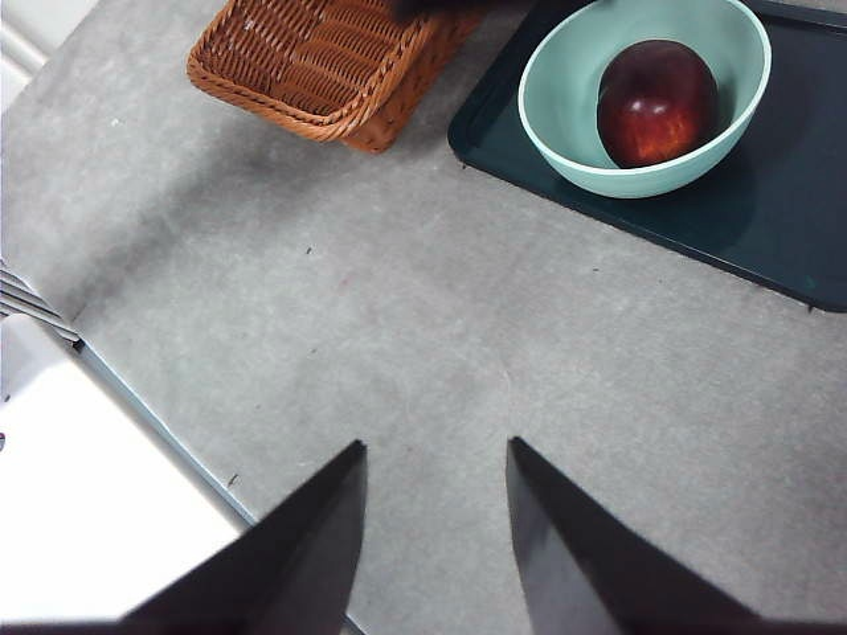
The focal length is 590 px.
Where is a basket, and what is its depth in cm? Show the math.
Pixel: (324, 58)
Opposite edges: (188, 76), (437, 76)
Size in pixels = 437 − 188 = 249 px
True size ≈ 18.4 cm
Distance from the camera = focal length × true size / size in pixels = 590 × 18.4 / 249 = 43.6 cm
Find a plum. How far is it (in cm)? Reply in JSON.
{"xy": [659, 99], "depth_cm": 28.9}
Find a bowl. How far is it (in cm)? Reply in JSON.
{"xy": [568, 127], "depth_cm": 34.1}
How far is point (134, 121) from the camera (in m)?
0.553
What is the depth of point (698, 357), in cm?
29.4
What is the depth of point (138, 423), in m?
0.416
